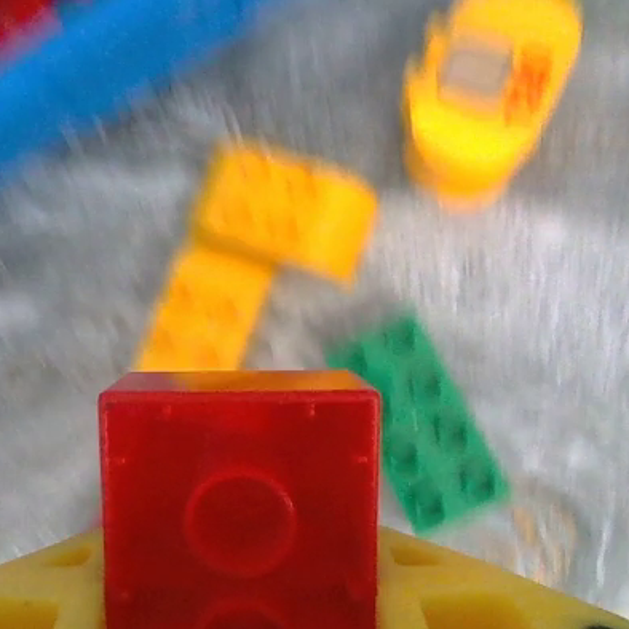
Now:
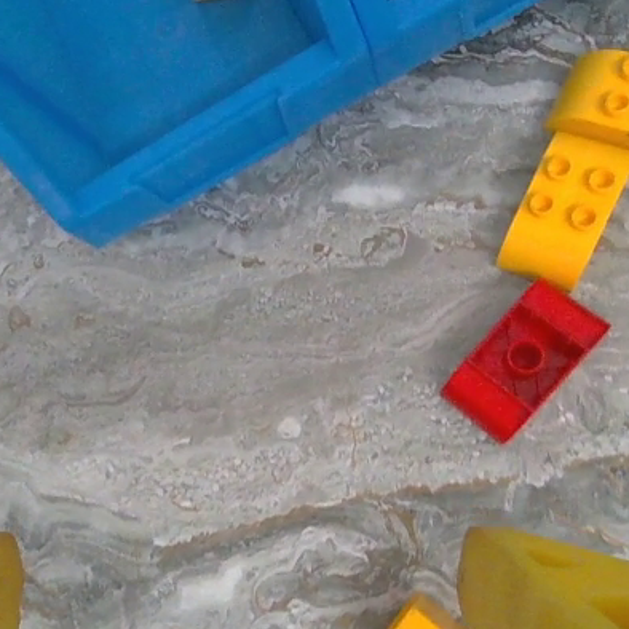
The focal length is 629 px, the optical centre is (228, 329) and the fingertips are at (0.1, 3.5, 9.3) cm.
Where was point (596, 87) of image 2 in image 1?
[223, 188]
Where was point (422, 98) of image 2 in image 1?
[55, 187]
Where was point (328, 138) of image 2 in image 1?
out of view
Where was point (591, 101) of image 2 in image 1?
[221, 210]
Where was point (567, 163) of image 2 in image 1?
[187, 292]
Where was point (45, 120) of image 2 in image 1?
out of view
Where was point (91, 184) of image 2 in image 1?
out of view
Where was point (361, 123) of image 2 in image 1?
out of view
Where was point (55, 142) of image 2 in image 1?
out of view
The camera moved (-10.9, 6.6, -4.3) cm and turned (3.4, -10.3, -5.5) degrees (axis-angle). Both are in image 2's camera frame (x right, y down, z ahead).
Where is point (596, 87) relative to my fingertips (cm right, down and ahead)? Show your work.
Same point in image 1: (223, 188)
Lens distortion: small
Corrected for the turn = (223, 188) rotated by (-3.4, 10.3, 5.5) degrees = (348, 230)
Parallax in x = 348 − 596 = -248 px
Pixels from centre = 348 − 228 = 120 px
Depth = (focal length × move right − pixels from centre × move ahead) / parallax = (629 × (-10.9) − 120 × (-4.3)) / (-248) = (-6856.1 − (-516)) / (-248) = -6340.1 / (-248) = 25.6 cm
Right of the camera ≈ 15.2 cm
Down from the camera ≈ -10.0 cm
From the fingertips = (right, down, depth) − fingertips = (15.2, -10.0, 25.6) − (0.1, 3.5, 9.3) = (15.1, -13.5, 16.3) cm
Between the fingers? no
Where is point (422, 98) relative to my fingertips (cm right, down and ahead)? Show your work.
Same point in image 1: (55, 187)
Lens distortion: small
Corrected for the turn = (55, 187) rotated by (-3.4, 10.3, 5.5) degrees = (185, 220)
Parallax in x = 185 − 422 = -237 px
Pixels from centre = 185 − 228 = -43 px
Depth = (focal length × move right − pixels from centre × move ahead) / parallax = (629 × (-10.9) − (-43) × (-4.3)) / (-237) = (-6856.1 − 184.9) / (-237) = -7041 / (-237) = 29.7 cm
Right of the camera = (x − centre x) × depth / focal length = (422 − 228) × 29.7 / 629 = 9.2 cm
Down from the camera = (y − centre y) × depth / focal length = (98 − 329) × 29.7 / 629 = -10.9 cm
From the fingertips = (right, down, depth) − fingertips = (9.2, -10.9, 29.7) − (0.1, 3.5, 9.3) = (9.1, -14.4, 20.4) cm
Between the fingers? no
